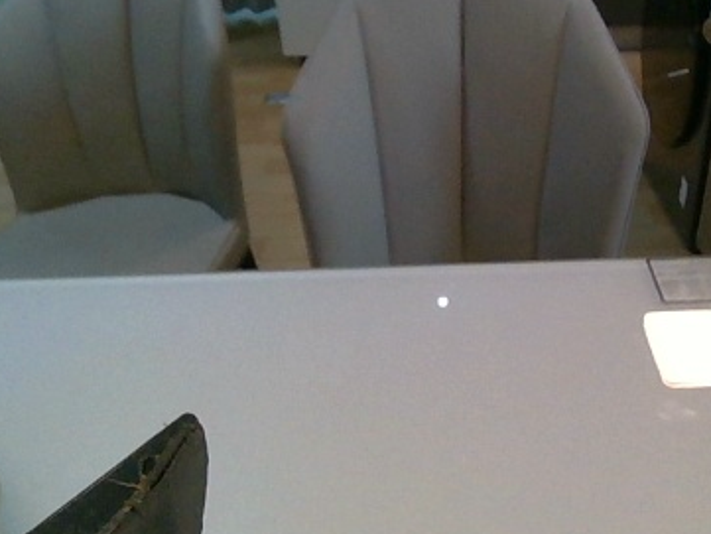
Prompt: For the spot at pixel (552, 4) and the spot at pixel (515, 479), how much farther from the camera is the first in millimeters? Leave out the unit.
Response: 455

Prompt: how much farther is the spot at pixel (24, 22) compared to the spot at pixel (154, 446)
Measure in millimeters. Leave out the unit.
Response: 1311

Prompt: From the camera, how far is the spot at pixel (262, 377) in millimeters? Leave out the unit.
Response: 676

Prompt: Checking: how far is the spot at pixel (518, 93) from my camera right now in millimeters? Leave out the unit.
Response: 1050

